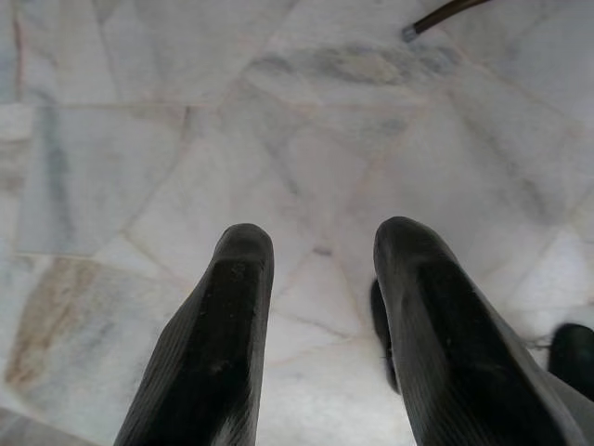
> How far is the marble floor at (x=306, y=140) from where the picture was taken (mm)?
The camera sees the marble floor at (x=306, y=140) at a depth of 692 mm.
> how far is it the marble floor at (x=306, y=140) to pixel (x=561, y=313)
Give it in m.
The distance separating the marble floor at (x=306, y=140) and pixel (x=561, y=313) is roughly 0.509 m.
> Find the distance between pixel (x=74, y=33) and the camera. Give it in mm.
The distance between the lens and pixel (x=74, y=33) is 843 mm.
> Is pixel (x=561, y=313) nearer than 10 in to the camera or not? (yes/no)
No.
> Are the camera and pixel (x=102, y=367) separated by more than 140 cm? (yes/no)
No.
